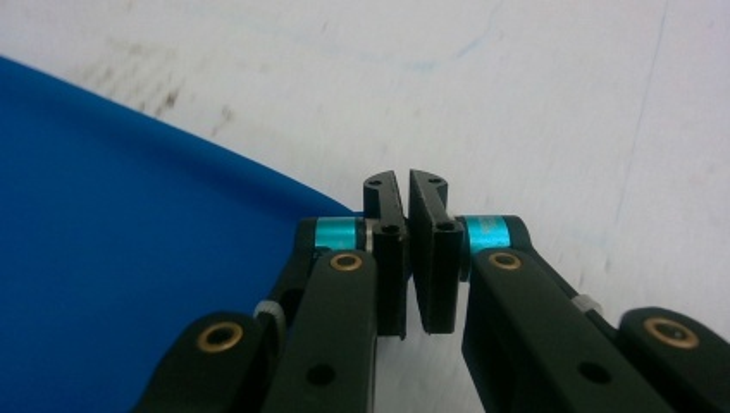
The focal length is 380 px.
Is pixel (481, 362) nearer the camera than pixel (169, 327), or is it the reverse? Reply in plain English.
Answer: Of pixel (481, 362) and pixel (169, 327), the shallower in depth is pixel (481, 362).
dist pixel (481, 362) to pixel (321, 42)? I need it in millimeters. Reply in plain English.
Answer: From pixel (481, 362) to pixel (321, 42) it is 165 mm.
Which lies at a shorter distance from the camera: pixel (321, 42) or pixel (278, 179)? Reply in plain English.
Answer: From the camera's viewpoint, the closer of pixel (321, 42) and pixel (278, 179) is pixel (278, 179).
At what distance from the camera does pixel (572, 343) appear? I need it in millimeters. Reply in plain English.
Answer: Pixel (572, 343) appears at a camera distance of 52 mm.
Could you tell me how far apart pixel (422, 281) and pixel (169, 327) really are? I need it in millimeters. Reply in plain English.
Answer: The distance of pixel (422, 281) from pixel (169, 327) is about 81 mm.
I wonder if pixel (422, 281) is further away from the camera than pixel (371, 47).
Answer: Nope.
